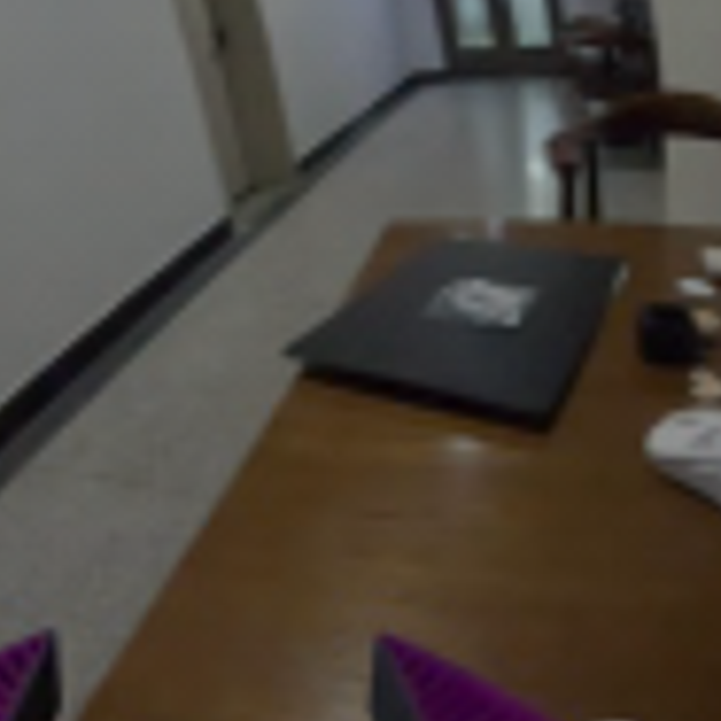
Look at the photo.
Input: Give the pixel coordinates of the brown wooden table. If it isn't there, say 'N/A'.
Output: (507, 554)
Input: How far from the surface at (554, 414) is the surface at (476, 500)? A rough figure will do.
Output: ~11 centimeters
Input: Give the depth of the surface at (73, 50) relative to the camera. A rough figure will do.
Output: ~210 centimeters
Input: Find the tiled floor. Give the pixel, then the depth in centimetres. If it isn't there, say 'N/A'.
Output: (81, 469), 184 centimeters
